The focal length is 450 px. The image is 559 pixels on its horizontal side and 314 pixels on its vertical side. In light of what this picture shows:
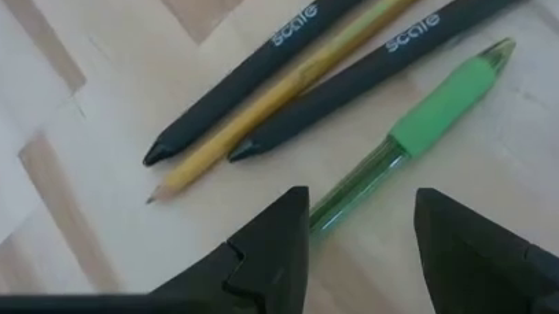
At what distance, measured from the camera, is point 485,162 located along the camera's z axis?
0.423ft

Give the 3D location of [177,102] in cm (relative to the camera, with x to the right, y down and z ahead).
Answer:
(-3.7, -2.1, 17.0)

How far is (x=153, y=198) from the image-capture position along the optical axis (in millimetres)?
169

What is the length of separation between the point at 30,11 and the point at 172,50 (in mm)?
79

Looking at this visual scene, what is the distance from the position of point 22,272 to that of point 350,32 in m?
0.156

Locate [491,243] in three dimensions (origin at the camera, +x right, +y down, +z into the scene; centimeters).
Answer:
(3.6, 1.5, 7.3)

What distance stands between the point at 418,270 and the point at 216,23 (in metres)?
0.113

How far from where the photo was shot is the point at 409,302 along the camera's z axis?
0.435ft

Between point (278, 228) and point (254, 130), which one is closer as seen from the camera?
point (278, 228)

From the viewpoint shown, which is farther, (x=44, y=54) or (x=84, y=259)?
(x=44, y=54)

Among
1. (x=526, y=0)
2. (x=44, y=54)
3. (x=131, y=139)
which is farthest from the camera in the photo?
(x=44, y=54)

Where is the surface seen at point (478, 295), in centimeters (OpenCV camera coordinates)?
(3.3, 2.3, 7.2)

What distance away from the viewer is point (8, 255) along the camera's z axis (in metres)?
0.190

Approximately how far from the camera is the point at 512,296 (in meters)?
0.061

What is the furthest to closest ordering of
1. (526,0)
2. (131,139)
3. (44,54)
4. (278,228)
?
(44,54), (131,139), (526,0), (278,228)

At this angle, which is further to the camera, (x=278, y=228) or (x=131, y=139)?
(x=131, y=139)

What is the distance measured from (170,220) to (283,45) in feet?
0.241

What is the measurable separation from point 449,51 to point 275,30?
0.061 meters

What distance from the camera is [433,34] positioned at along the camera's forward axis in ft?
0.432

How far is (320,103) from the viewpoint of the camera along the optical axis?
144 mm

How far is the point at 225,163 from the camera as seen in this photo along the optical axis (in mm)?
160

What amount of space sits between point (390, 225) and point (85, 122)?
0.412 ft

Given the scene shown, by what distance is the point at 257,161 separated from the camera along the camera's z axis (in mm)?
156
